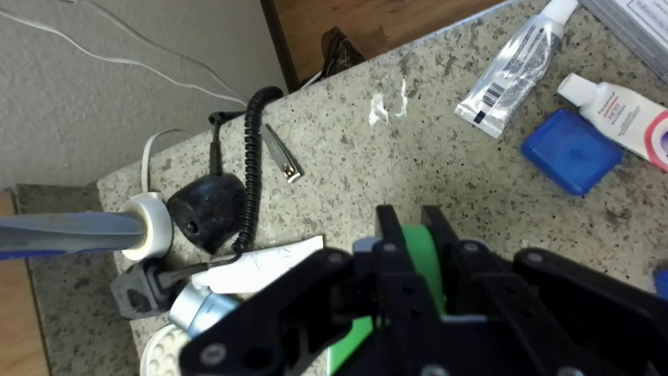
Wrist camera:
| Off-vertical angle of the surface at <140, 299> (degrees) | 75 |
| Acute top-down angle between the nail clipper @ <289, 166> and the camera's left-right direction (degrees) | 55 |
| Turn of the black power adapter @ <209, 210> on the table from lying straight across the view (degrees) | 84 |
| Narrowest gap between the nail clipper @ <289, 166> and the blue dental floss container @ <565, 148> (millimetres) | 165 |
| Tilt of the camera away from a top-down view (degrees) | 17 |
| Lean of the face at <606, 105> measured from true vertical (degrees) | 60 |
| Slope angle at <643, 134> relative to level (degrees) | 6 |
